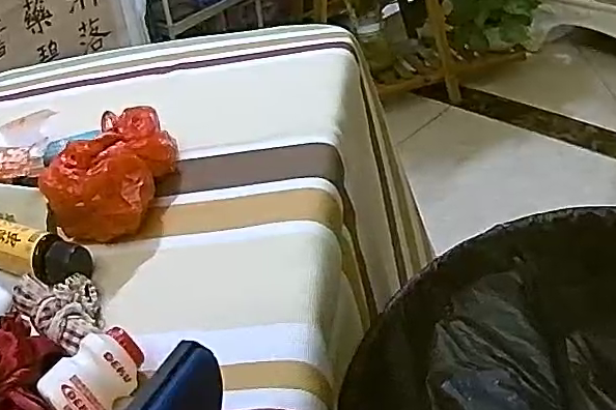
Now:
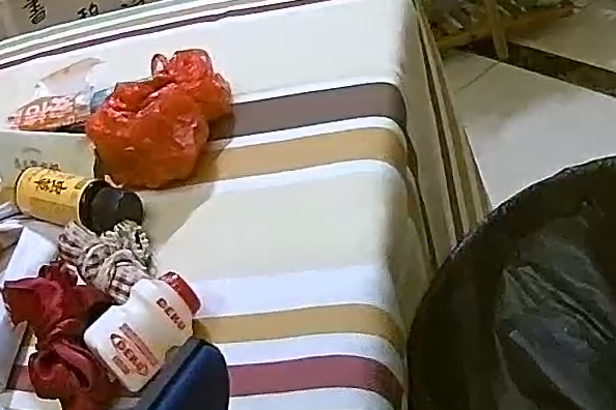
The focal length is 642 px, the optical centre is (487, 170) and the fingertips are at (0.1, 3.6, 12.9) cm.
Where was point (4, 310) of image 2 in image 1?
out of view
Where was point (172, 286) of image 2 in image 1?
[118, 340]
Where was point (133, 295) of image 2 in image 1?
[82, 348]
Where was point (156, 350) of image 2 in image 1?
[103, 400]
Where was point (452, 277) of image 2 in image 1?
[385, 331]
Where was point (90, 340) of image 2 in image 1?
[43, 389]
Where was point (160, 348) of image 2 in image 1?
[107, 399]
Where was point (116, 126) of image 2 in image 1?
[68, 183]
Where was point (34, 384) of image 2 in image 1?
out of view
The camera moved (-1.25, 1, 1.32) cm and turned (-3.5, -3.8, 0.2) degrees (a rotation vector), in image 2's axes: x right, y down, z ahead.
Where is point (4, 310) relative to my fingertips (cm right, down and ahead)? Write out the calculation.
Same point in image 1: out of view, so can't triangulate
Estimated depth: about 18.8 cm
Right of the camera: about -18.3 cm
Down from the camera: about 5.3 cm
Offset = (right, down, depth) - fingertips = (-18.3, 5.3, 18.8) - (0.1, 3.6, 12.9) = (-18.4, 1.7, 5.9) cm
If I closed now, would that point be between the fingertips? no
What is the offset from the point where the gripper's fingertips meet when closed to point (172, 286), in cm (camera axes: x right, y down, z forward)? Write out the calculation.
Same point in image 1: (118, 340)
Lens distortion: too large to triangulate
Estimated depth: about 19.0 cm
Right of the camera: about -10.3 cm
Down from the camera: about 3.8 cm
Offset = (right, down, depth) - fingertips = (-10.3, 3.8, 19.0) - (0.1, 3.6, 12.9) = (-10.4, 0.2, 6.1) cm
If I closed now, would that point be between the fingertips? no
